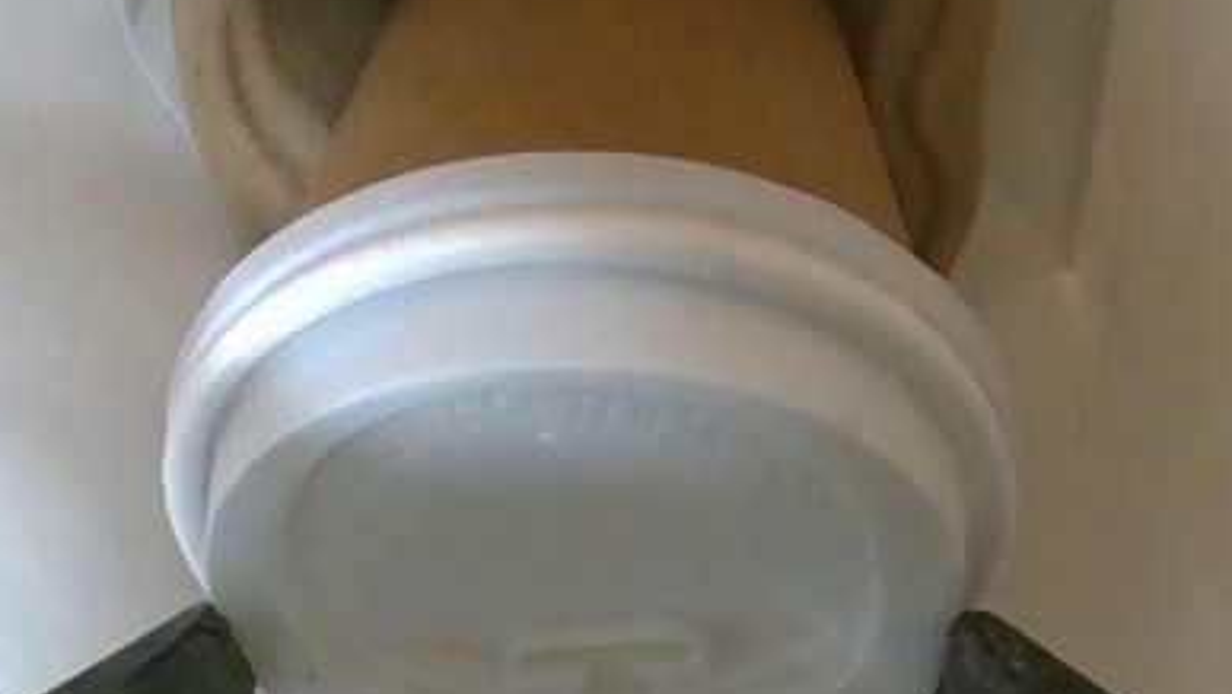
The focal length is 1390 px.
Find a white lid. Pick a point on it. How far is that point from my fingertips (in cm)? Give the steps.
Where the fingertips would meet: pixel (588, 636), depth ≈ 14.9 cm
White lid: pixel (587, 475), depth ≈ 12.8 cm
Forward = object depth - fingertip depth = 12.8 - 14.9 = -2.1 cm
Right of the fingertips ≈ 0.1 cm
Down from the fingertips ≈ -1.7 cm
Straight-line distance = √(forward² + right² + down²) = √((-2.1)² + 0.1² + (-1.7)²) = 2.7 cm
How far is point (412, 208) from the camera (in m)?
0.124
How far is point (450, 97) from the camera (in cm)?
15.2
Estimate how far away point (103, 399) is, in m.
0.256
